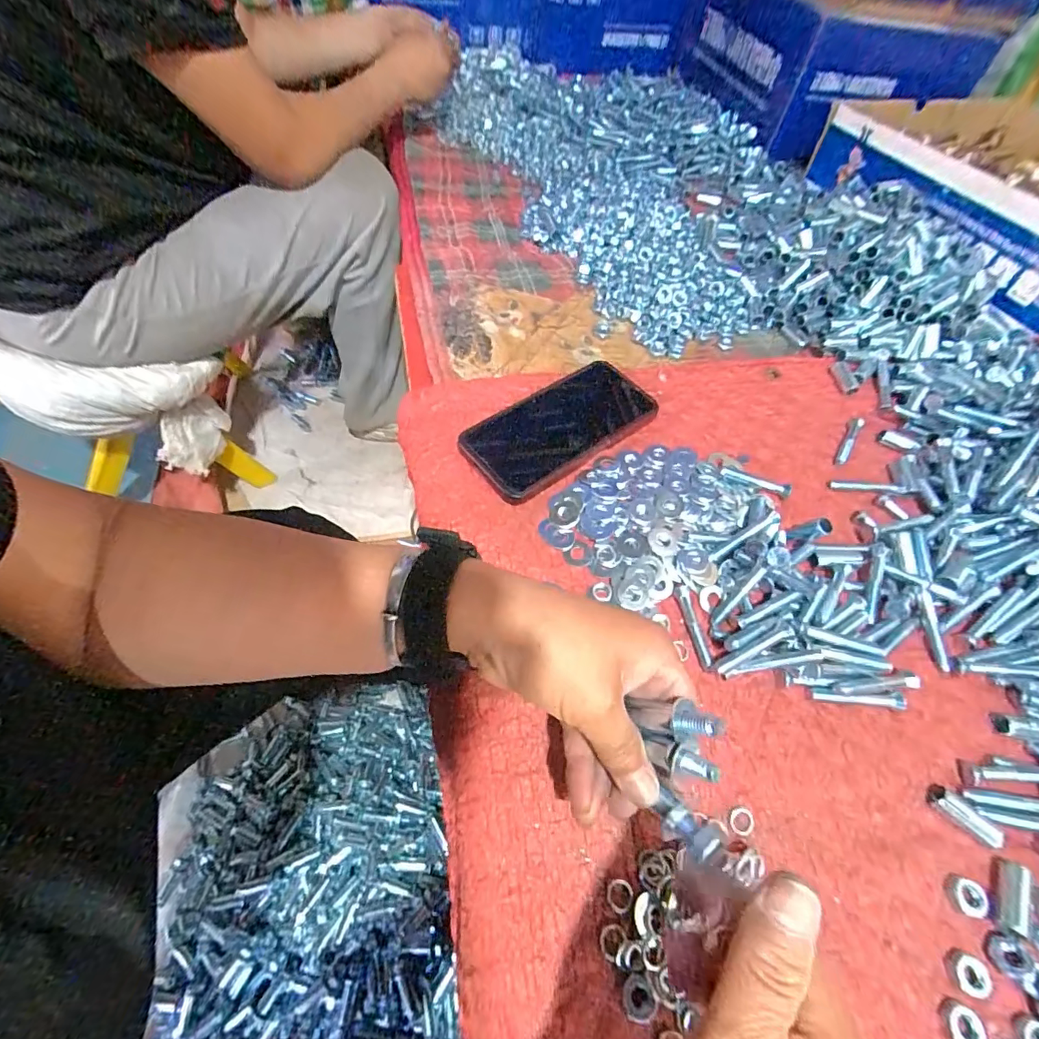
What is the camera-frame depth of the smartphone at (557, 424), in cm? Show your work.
Edges: (482, 476), (632, 381)
Physical span parallel to the image plane ≈ 14.9 cm
Apparent span = √((632 - 482)² + (476 - 381)²) = 178 px
Focal length ≈ 490 px
Depth = focal length · physical span / apparent span = 490 · 14.9 / 178 = 41.0 cm
